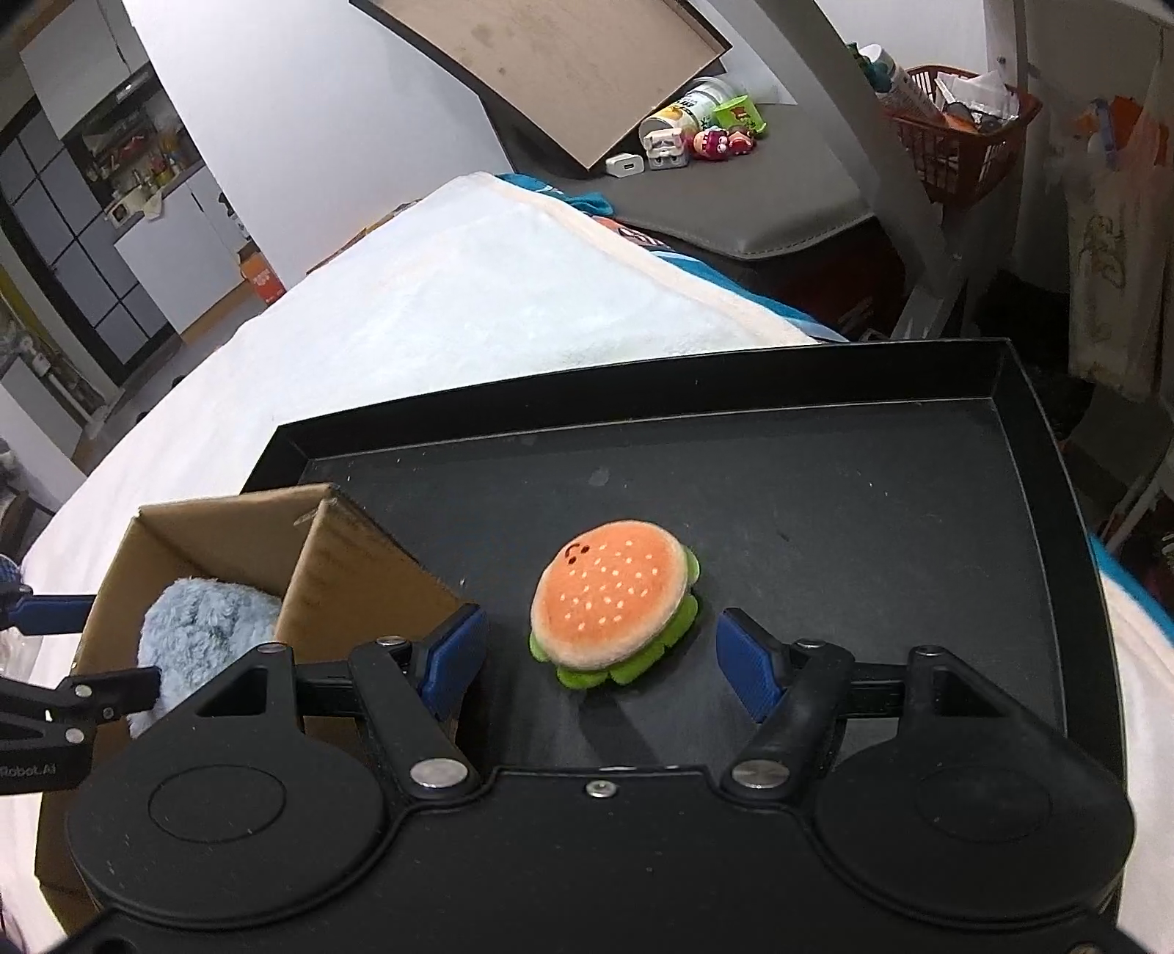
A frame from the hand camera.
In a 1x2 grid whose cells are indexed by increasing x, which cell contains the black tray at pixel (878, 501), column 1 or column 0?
column 1
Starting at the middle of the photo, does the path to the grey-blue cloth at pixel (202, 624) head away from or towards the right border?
away from
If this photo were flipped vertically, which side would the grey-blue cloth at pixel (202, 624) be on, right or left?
left
